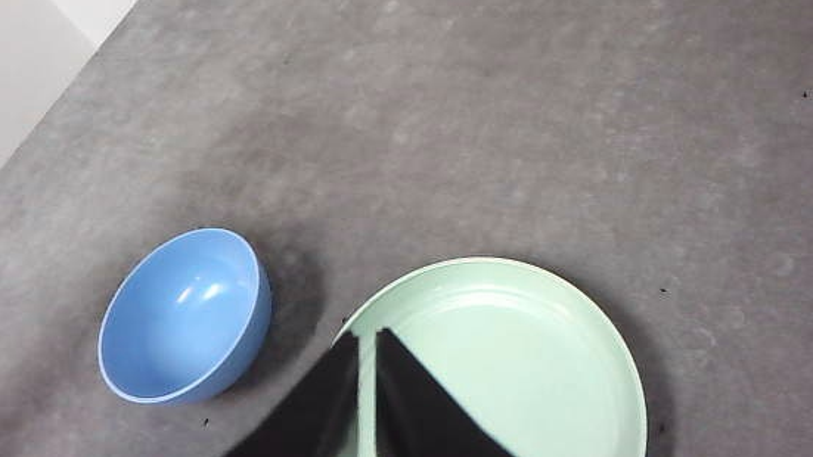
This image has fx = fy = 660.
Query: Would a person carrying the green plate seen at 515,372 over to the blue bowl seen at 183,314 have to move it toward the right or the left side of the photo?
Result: left
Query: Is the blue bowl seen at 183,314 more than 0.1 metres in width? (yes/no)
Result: yes
